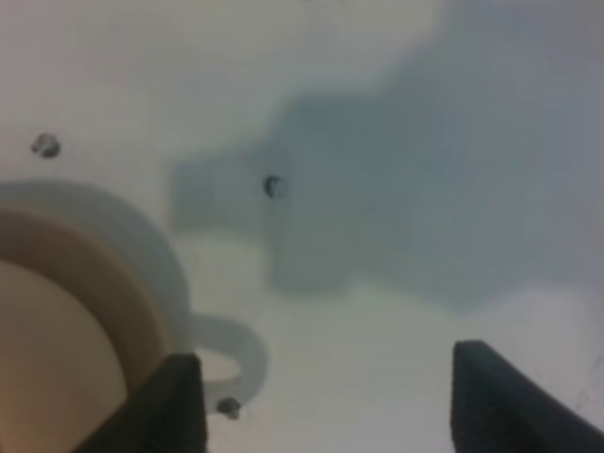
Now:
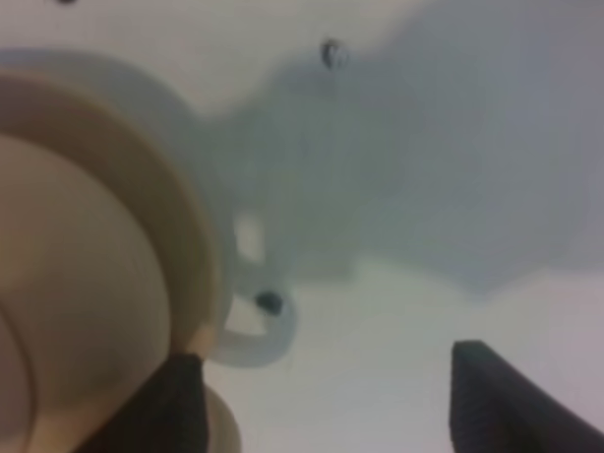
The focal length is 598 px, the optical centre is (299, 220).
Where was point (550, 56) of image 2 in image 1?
[446, 181]
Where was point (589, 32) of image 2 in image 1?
[476, 160]
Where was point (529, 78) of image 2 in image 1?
[431, 200]
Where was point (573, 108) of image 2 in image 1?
[472, 222]
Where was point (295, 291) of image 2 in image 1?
[246, 395]
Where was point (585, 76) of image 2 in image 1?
[478, 195]
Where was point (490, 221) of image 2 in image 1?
[413, 321]
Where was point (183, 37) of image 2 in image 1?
[139, 183]
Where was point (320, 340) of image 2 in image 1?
[271, 440]
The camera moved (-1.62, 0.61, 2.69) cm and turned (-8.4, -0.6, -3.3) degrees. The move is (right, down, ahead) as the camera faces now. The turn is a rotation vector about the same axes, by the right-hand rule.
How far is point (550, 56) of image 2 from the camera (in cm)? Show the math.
In image 1: (446, 181)
Lens distortion: small
Corrected for the turn = (446, 181) rotated by (8.4, 0.6, 3.3) degrees = (460, 100)
Shift in x = 460 - 550 = -90 px
Pixels from centre = 460 - 299 = 161 px
Depth = (focal length · move right - pixels from centre · move ahead) / shift = (598 · (-1.62) - 161 · 2.69) / (-90) = (-968.76 - 433.09) / (-90) = -1401.85 / (-90) = 15.6 cm
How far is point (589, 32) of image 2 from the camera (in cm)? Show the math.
In image 1: (476, 160)
Lens distortion: small
Corrected for the turn = (476, 160) rotated by (8.4, 0.6, 3.3) degrees = (493, 80)
Shift in x = 493 - 589 = -96 px
Pixels from centre = 493 - 299 = 194 px
Depth = (focal length · move right - pixels from centre · move ahead) / shift = (598 · (-1.62) - 194 · 2.69) / (-96) = (-968.76 - 521.86) / (-96) = -1490.62 / (-96) = 15.5 cm
